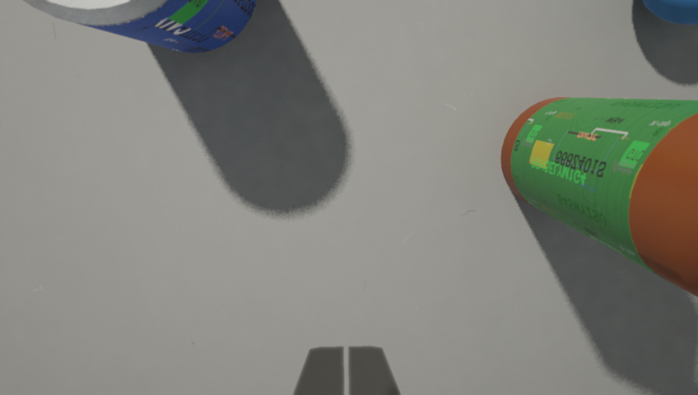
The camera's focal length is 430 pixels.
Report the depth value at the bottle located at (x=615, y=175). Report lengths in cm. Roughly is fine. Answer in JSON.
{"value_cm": 16}
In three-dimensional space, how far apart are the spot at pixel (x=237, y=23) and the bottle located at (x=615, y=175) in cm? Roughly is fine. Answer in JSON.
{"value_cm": 18}
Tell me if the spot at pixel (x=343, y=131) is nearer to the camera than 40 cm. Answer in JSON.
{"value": true}
